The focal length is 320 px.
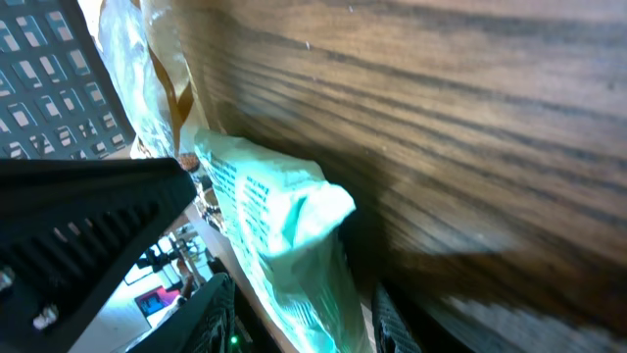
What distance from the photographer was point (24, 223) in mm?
89

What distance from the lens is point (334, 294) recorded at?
9.5cm

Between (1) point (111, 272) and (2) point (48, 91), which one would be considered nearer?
(1) point (111, 272)

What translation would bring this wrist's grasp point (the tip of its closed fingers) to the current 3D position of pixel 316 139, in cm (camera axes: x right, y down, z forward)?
(0.2, -4.6, 0.2)

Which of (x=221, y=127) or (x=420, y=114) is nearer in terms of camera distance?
(x=420, y=114)

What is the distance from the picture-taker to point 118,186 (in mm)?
108

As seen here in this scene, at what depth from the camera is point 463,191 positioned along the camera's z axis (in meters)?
0.060

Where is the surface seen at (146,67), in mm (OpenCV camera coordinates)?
(-77, -51, 148)

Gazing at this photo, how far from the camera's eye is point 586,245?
46 mm

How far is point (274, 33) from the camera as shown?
0.092 m

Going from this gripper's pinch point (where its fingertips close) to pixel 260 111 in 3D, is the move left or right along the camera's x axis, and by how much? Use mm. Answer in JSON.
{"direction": "left", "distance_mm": 19}

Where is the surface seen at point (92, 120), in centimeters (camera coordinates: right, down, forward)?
(-26.2, -6.6, 37.8)

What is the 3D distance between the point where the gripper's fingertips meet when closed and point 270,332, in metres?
0.308

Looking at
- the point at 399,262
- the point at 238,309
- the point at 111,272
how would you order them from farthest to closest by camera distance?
the point at 238,309 → the point at 111,272 → the point at 399,262

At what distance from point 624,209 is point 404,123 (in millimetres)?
36

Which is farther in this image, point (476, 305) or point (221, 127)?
point (221, 127)

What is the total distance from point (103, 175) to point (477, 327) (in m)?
0.124

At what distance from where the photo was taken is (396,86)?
0.063m

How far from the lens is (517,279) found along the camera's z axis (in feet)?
0.192

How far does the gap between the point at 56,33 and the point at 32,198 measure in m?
0.333

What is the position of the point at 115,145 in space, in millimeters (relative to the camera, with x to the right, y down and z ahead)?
(-253, -38, 408)

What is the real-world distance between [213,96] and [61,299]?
0.108 metres

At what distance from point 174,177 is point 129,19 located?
8.2 centimetres

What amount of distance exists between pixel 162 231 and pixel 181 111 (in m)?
0.066

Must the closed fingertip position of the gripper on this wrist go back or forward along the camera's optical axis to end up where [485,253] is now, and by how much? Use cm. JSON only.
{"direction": "back", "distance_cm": 3.2}

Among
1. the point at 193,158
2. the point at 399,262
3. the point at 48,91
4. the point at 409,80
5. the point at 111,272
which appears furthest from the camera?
the point at 48,91

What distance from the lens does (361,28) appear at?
0.064 meters
